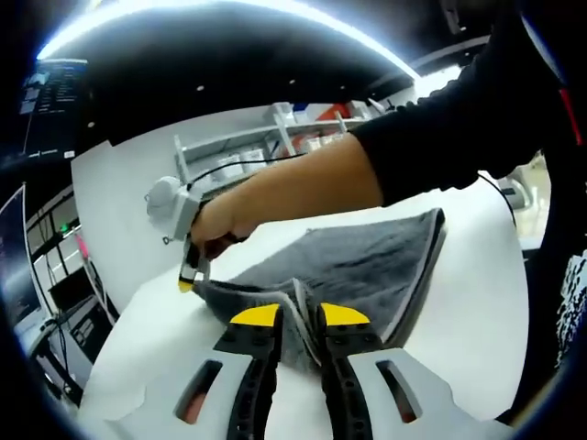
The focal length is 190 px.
farther-by pixel (296, 148) vs pixel (142, 278)	1.42 m
Euclidean pixel (168, 222)–pixel (136, 222)	2.59 m
distance from camera to pixel (133, 217)	1.90 m
pixel (168, 222) depth	0.21 m
